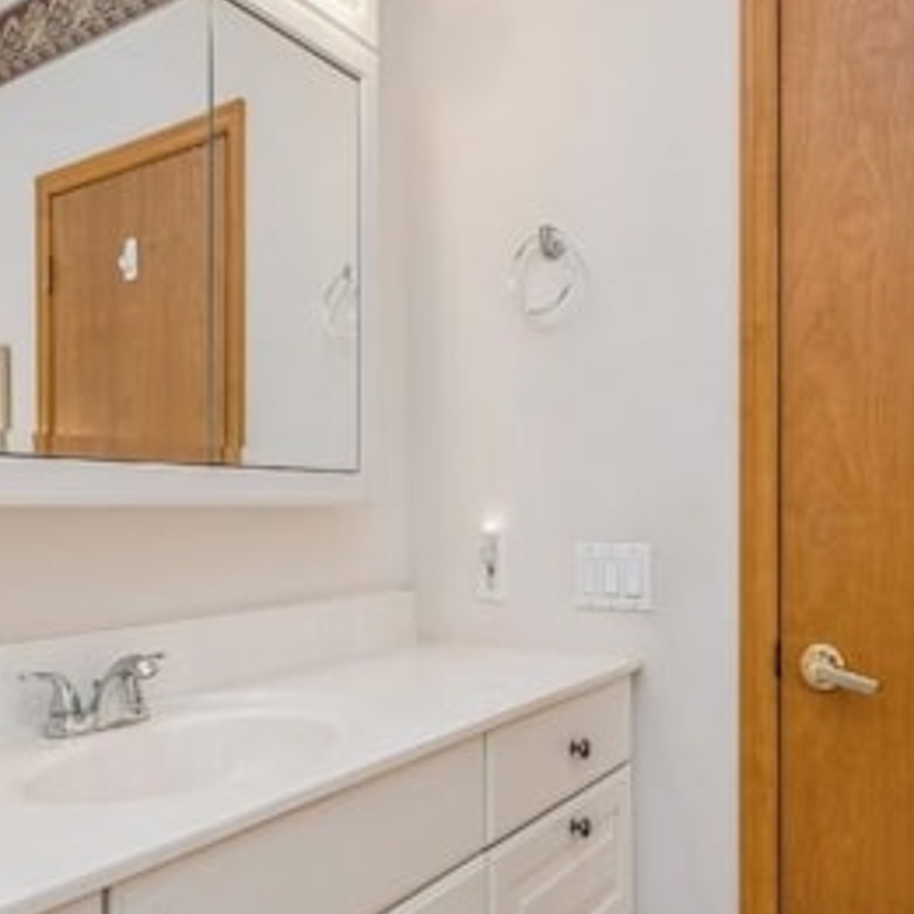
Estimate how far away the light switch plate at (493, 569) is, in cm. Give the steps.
Edge pixels: (491, 530), (491, 600)
Actual span ≈ 13.2 cm
Apparent span = 600 - 530 = 70 px
Focal length ≈ 940 px
Depth = focal length × actual span / apparent span = 940 × 13.2 / 70 = 177.3 cm
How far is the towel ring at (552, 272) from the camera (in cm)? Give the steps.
Edge pixels: (545, 221), (545, 323)
Actual span ≈ 18.2 cm
Apparent span = 323 - 221 = 102 px
Depth = focal length × actual span / apparent span = 940 × 18.2 / 102 = 167.7 cm
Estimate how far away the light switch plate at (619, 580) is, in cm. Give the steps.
Edge pixels: (576, 576), (653, 576)
Actual span ≈ 13.2 cm
Apparent span = 653 - 576 = 77 px
Depth = focal length × actual span / apparent span = 940 × 13.2 / 77 = 161.1 cm
